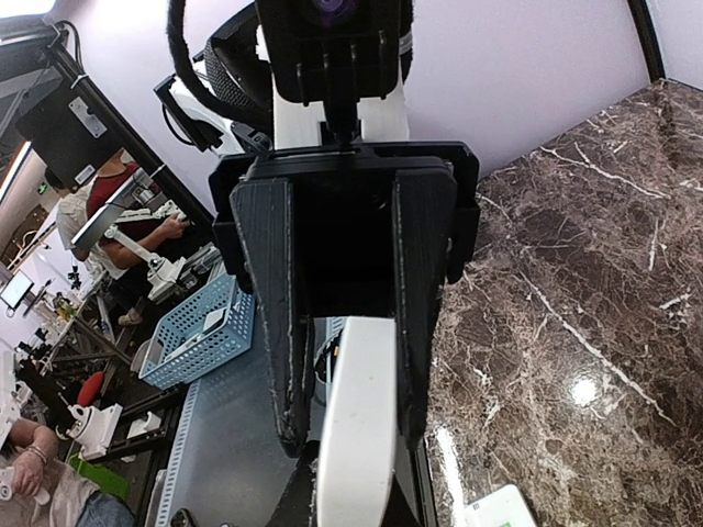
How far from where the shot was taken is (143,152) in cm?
64.2

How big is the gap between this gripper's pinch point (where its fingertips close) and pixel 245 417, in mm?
542

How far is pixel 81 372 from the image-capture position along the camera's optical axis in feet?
8.898

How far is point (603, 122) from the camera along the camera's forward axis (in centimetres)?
54.7

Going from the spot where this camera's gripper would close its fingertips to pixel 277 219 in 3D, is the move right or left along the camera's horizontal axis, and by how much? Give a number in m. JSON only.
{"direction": "left", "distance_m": 0.019}

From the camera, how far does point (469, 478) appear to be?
316 mm

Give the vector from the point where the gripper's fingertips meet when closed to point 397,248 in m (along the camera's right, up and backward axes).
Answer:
(0.015, 0.056, -0.008)

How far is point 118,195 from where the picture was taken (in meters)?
0.816

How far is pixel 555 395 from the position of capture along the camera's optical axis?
0.321 m

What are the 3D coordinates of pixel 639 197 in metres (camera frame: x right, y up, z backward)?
(0.413, 0.093, -0.401)

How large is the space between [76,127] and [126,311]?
3118 mm

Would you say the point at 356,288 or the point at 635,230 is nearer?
the point at 356,288

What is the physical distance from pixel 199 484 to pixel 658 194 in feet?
2.670

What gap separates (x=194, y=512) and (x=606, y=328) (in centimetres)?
62.0

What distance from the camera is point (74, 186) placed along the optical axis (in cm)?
68.7

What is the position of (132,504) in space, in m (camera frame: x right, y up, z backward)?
(-0.416, -0.478, -0.565)

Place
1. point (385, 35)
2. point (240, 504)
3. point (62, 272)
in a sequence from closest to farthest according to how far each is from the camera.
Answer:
1. point (385, 35)
2. point (240, 504)
3. point (62, 272)

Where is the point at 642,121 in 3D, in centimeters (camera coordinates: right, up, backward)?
(52.9, 25.2, -48.1)

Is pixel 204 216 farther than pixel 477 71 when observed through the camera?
Yes

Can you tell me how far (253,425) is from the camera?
21.52 inches

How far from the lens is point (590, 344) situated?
33.2 centimetres

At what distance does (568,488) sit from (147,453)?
0.762m

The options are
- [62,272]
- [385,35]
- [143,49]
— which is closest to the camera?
[385,35]

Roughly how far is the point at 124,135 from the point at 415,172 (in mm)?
708

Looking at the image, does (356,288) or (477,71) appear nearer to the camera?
(356,288)

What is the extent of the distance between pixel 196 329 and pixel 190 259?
0.479m

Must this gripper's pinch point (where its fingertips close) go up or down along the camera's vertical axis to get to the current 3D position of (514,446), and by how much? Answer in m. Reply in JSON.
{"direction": "down", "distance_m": 0.126}
